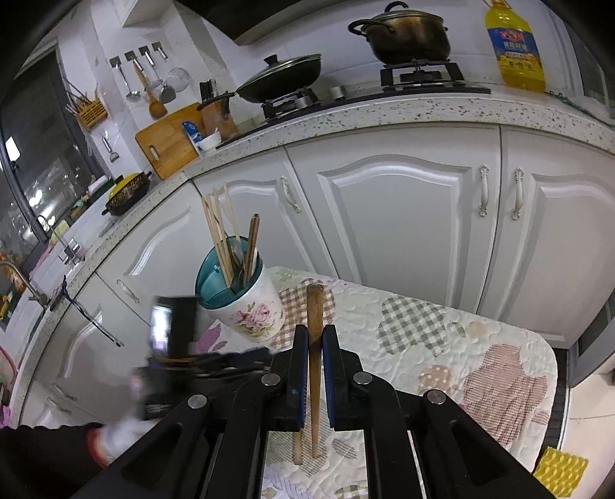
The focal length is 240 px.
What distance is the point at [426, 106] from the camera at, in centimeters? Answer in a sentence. Looking through the camera, the point at [426, 106] is about 26.1 centimeters away.
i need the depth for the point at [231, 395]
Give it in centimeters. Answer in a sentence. Along the camera's viewing axis, the point at [231, 395] is 7.2 centimeters out.
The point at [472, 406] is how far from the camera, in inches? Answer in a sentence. The point at [472, 406] sits 7.6 inches from the camera.
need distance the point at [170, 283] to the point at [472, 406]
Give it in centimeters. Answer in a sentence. Between the point at [170, 283] and the point at [472, 406], the distance is 87.2 centimeters.
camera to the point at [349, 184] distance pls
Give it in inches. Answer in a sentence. From the lens, the point at [349, 184] is about 18.9 inches away.
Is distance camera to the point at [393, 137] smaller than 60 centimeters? Yes.
